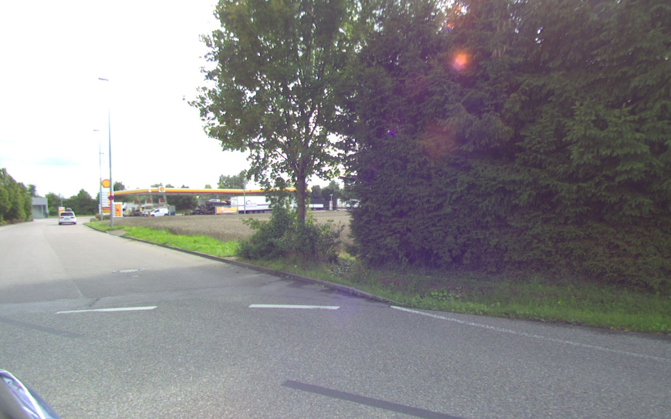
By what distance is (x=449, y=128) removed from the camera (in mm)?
7674

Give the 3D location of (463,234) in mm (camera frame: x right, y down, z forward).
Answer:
(2709, 512, 8277)

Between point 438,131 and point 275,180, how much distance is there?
6069 mm

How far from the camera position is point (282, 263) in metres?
11.0

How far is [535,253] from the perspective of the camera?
736 centimetres

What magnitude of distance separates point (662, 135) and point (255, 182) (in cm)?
994

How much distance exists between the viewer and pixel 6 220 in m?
52.5

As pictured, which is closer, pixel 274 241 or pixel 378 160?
pixel 378 160

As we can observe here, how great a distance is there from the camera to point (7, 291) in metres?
8.53

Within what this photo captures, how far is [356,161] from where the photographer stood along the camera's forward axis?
9764 mm

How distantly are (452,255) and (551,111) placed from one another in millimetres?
3335

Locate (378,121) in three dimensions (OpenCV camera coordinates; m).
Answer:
(0.98, -1.90, 8.76)

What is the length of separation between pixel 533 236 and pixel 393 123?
3.66m

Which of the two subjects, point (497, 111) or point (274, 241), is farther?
point (274, 241)

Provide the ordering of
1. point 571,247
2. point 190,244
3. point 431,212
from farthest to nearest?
point 190,244, point 431,212, point 571,247

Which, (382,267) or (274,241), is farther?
(274,241)

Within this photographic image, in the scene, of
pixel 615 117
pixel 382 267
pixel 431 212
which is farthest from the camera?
pixel 382 267

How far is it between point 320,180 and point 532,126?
5833 millimetres

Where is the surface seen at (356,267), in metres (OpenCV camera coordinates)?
(0.58, 1.51, 10.55)

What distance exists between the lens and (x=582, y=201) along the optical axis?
272 inches

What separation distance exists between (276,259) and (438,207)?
16.7 ft

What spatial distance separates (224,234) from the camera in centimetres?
1827

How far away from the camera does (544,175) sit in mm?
7002
